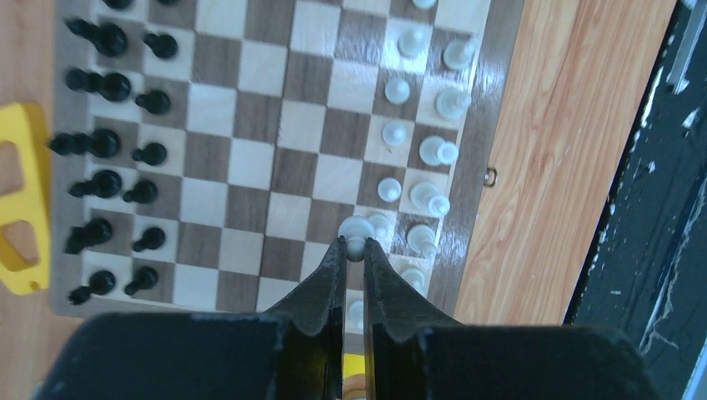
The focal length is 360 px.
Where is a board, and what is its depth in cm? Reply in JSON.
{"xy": [276, 75], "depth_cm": 22.9}
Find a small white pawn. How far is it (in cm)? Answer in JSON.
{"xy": [453, 103], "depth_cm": 23.5}
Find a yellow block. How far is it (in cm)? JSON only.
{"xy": [22, 128], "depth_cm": 23.8}
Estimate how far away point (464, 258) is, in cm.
25.9
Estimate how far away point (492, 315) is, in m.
0.295
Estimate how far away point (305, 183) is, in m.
0.243
